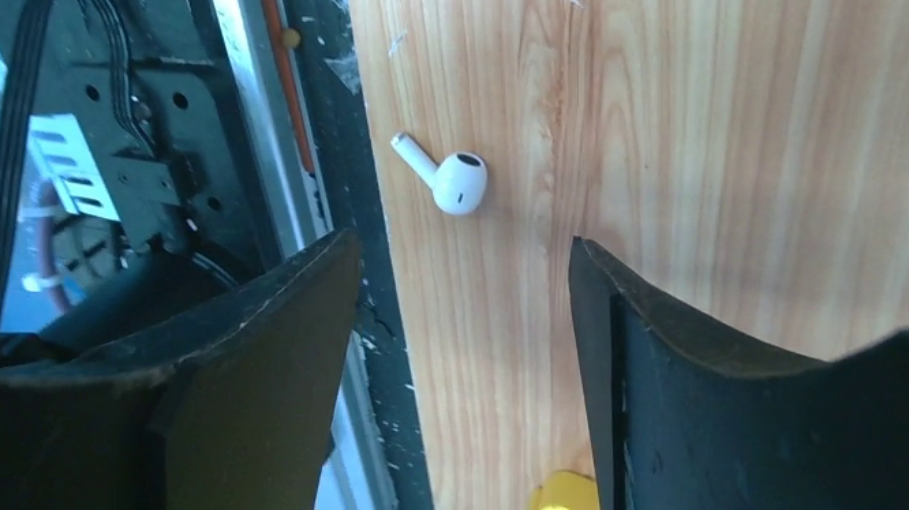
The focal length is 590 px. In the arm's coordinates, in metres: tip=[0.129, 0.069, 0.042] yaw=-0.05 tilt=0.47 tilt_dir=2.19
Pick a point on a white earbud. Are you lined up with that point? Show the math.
White earbud: at (455, 179)
Where the gripper would land: (500, 185)
Error right in the picture ≈ -0.010 m
Error up in the picture ≈ 0.006 m
Picture right, in the arm's axes = (cos(yaw), sin(yaw)) = (cos(-0.05), sin(-0.05)) = (0.999, -0.050)
Picture up, in the arm's axes = (-sin(yaw), cos(yaw)) = (0.050, 0.999)
Move = error right × picture right + error up × picture up = -0.010 × (0.999, -0.050) + 0.006 × (0.050, 0.999) = (-0.010, 0.006) m
Target = tip + move = (0.129, 0.069) + (-0.010, 0.006) = (0.119, 0.075) m
Distance to move = √((-0.010)² + 0.006²) = 0.012 m
Lined up (within 0.02 m)? 0.012 < 0.02, so yes
